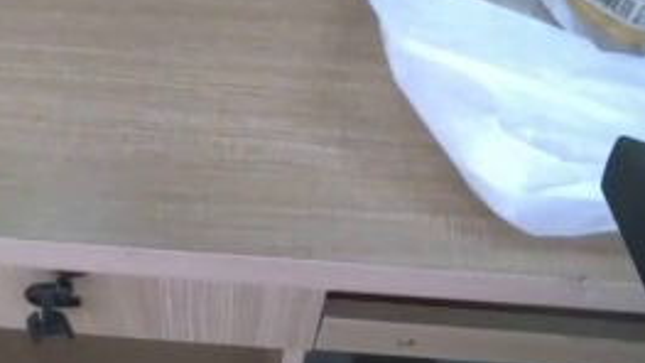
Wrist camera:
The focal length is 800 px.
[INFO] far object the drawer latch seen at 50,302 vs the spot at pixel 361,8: the spot at pixel 361,8
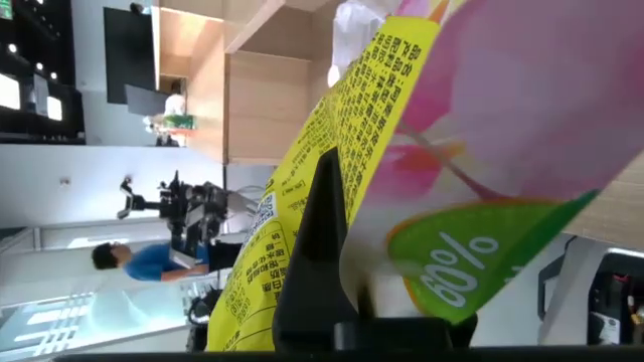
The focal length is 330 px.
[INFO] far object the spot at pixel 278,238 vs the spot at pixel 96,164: the spot at pixel 96,164
